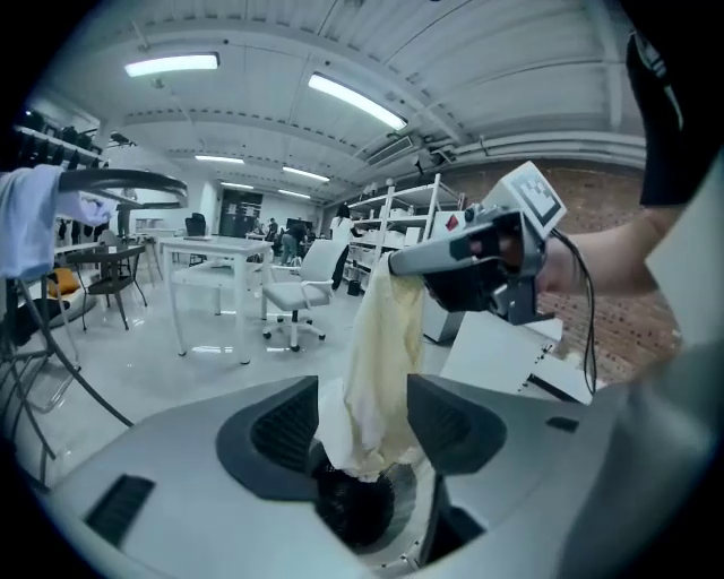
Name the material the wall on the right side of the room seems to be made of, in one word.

Brick

What's the distance from my viewpoint to the point at (470, 294) (m)?

0.16m.

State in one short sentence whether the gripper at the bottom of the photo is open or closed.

The gripper is open.

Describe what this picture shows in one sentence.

A wide-angle view from a gripper shows a pale yellow cloth hanging from a second, hand-held gripper in a bright workspace with white tables, chairs and shelves.

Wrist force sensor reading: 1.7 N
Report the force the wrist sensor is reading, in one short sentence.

The wrist force sensor reads 1.7 N.

Say the depth of the point at (347, 290). (Unit: m)

3.53m.

